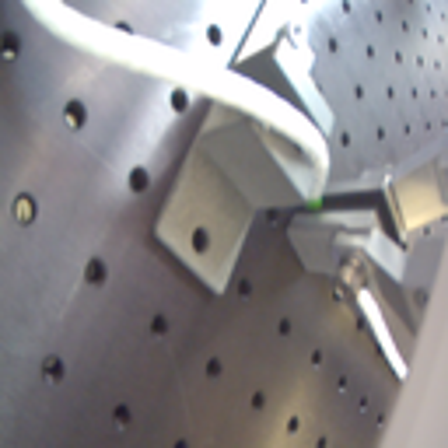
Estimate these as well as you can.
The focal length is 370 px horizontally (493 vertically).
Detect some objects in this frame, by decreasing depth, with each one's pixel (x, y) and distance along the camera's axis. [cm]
white cable: [372, 320], 17.6 cm
gray metal angle bracket: [236, 169], 11.7 cm

